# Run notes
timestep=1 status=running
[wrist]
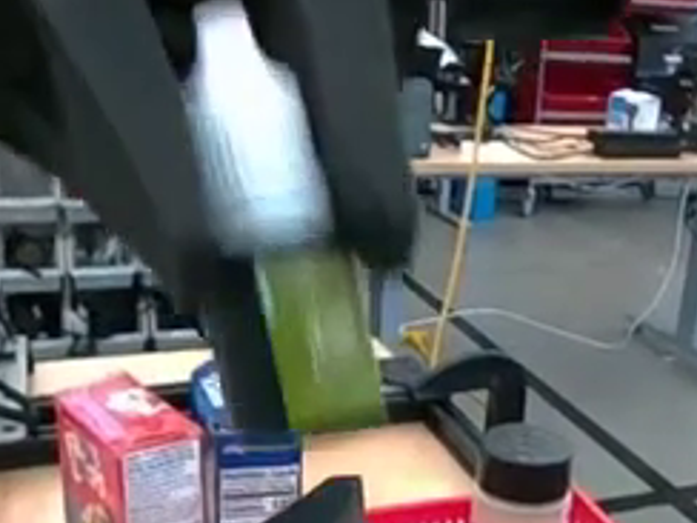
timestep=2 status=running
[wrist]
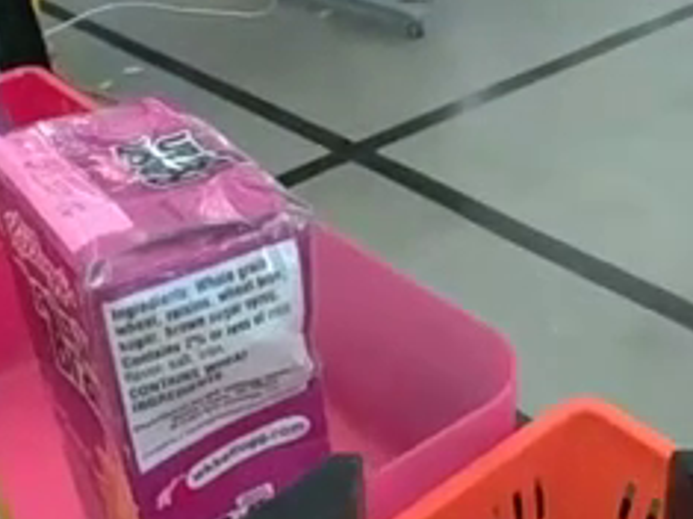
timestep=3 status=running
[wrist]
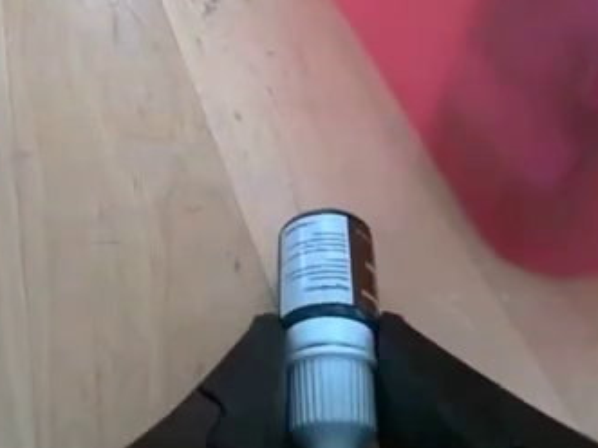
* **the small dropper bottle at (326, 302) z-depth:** 0.3 ft
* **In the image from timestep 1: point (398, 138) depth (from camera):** 0.4 ft
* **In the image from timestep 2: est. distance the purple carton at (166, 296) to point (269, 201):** 0.1 ft
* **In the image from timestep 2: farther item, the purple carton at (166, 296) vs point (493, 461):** Point (493, 461)
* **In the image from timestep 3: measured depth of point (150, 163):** 0.4 ft
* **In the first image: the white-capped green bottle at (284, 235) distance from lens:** 0.3 ft
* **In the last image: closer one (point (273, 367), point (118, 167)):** Point (273, 367)
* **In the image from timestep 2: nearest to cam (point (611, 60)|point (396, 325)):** Point (396, 325)
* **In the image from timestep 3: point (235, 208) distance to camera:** 0.4 ft
